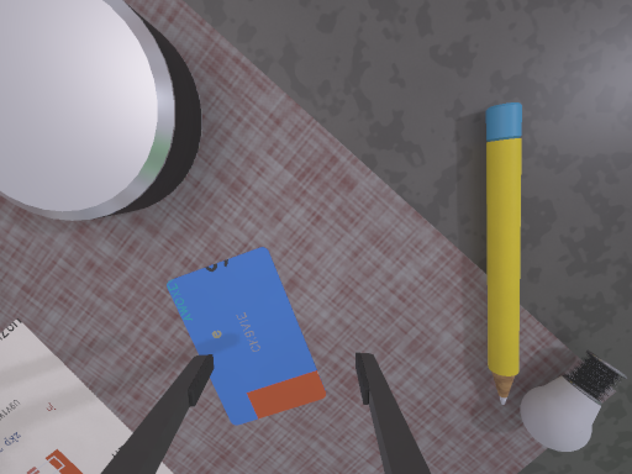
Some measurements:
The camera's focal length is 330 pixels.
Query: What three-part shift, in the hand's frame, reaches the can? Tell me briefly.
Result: It needs 0.067 m left, 0.082 m up and 0.023 m forward.
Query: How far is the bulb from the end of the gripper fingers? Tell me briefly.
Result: 0.132 m in a straight line.
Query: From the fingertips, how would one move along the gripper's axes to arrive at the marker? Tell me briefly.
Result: Move 0.091 m right, 0.031 m up and 0.039 m forward.
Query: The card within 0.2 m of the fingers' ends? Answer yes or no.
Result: Yes
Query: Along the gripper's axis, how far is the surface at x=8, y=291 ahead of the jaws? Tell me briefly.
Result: The surface at x=8, y=291 is 0.060 m ahead.
